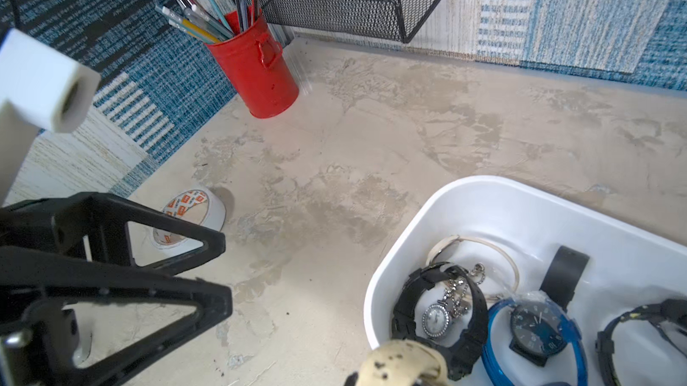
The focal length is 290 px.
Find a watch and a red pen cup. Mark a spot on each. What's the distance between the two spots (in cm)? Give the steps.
Watch: at (463, 353), depth ≈ 19.6 cm
Red pen cup: at (248, 56), depth ≈ 40.5 cm
Gap across the image ≈ 39.2 cm
Depth gap = 40.5 − 19.6 = 20.9 cm
Distance = √(gap across the image² + depth gap²) = √(39.2² + 20.9²) = 44.4 cm
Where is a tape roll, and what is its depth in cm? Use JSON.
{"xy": [197, 206], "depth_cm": 39.7}
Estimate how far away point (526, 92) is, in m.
0.37
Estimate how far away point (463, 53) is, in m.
0.45
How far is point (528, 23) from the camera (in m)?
0.38
